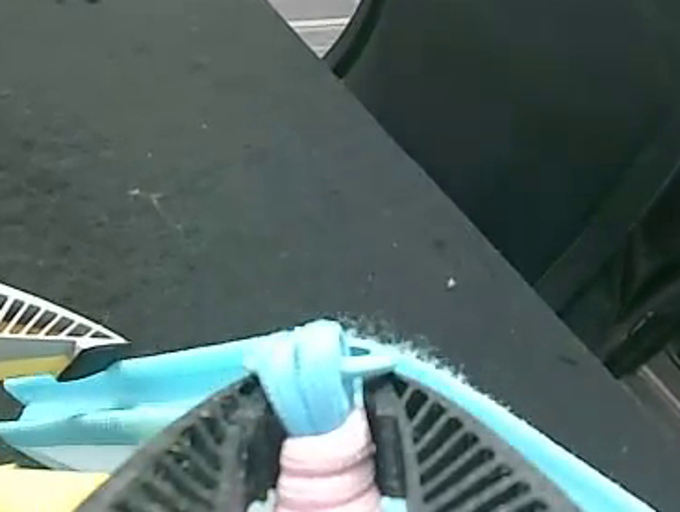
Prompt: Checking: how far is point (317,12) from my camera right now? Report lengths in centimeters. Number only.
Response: 206.2

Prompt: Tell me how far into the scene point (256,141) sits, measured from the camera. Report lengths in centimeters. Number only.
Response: 51.4

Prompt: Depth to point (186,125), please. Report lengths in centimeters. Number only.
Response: 50.1

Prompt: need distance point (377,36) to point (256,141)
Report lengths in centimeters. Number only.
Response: 24.4

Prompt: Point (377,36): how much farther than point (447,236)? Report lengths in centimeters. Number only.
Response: 18.8

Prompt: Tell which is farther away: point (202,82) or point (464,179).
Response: point (464,179)

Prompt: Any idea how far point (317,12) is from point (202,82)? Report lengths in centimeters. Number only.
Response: 160.7

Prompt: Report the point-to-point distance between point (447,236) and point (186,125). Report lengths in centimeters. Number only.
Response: 17.3

